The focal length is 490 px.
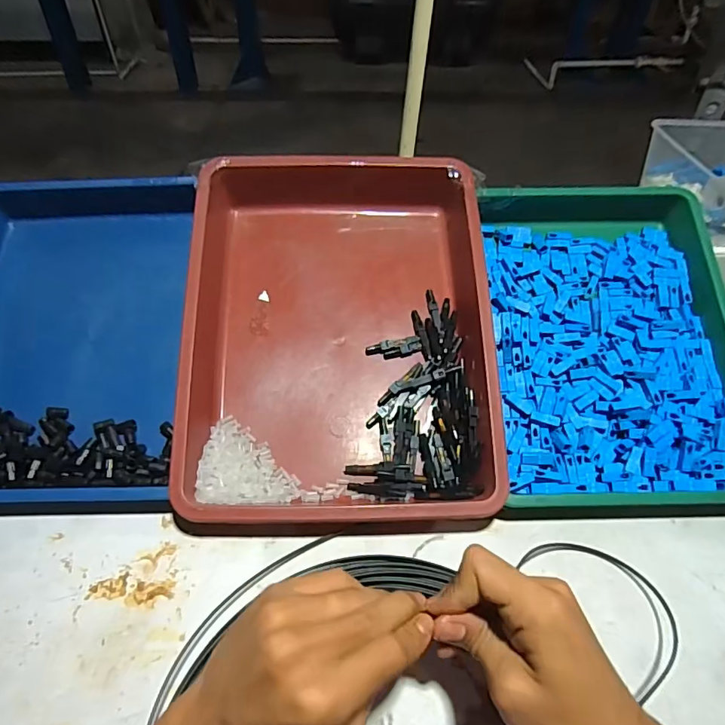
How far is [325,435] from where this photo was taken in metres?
0.438

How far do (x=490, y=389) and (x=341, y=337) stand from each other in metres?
0.153

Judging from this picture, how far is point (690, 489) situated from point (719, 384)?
0.110 meters

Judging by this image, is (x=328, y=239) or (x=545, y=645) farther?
(x=328, y=239)

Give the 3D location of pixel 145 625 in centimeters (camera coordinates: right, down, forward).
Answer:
(-15.7, 19.0, 32.7)

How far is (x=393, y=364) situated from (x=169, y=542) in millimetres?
251

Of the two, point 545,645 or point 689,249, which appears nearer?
point 545,645

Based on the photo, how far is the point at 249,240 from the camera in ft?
1.691

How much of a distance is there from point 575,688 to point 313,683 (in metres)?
0.125

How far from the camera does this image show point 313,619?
21.4 centimetres

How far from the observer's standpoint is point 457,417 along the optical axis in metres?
0.435

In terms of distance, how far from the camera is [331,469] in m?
0.422

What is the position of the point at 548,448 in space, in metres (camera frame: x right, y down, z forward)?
(0.160, 0.076, 0.416)

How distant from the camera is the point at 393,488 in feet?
1.349

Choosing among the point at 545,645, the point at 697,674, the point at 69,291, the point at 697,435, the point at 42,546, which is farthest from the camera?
the point at 69,291

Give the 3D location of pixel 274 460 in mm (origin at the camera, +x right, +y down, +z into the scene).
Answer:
(-78, 88, 423)

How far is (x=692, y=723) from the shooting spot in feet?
0.968

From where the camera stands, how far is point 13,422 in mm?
425

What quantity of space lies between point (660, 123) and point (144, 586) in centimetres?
72.6

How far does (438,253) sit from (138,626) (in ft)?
1.403

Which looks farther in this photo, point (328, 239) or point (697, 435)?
point (328, 239)

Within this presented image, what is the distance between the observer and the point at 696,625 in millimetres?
340

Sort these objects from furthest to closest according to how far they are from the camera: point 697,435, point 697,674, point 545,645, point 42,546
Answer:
point 697,435
point 42,546
point 697,674
point 545,645
